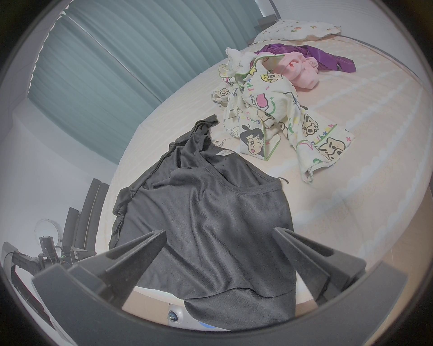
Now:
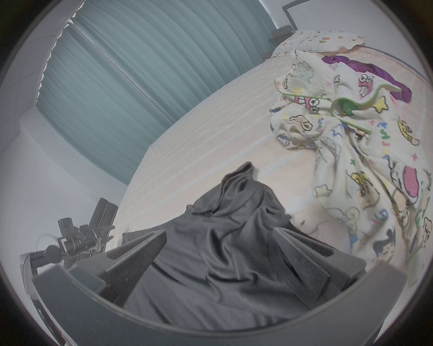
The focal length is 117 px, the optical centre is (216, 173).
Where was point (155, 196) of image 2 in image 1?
[144, 155]
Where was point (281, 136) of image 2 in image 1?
[215, 102]
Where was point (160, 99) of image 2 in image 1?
[149, 81]
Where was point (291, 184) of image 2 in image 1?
[217, 126]
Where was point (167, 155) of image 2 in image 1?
[154, 128]
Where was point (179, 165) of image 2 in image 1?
[162, 131]
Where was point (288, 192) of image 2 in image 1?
[214, 130]
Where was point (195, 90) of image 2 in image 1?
[181, 73]
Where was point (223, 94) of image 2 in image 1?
[203, 77]
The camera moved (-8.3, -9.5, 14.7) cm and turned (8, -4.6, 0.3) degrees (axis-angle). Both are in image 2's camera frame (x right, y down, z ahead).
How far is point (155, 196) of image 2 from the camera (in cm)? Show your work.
Match in image 1: (144, 155)
Lens distortion: too large to triangulate
Depth ≈ 38.3 cm
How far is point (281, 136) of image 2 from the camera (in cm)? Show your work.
Match in image 1: (215, 102)
Lens distortion: too large to triangulate
Depth ≈ 16.5 cm
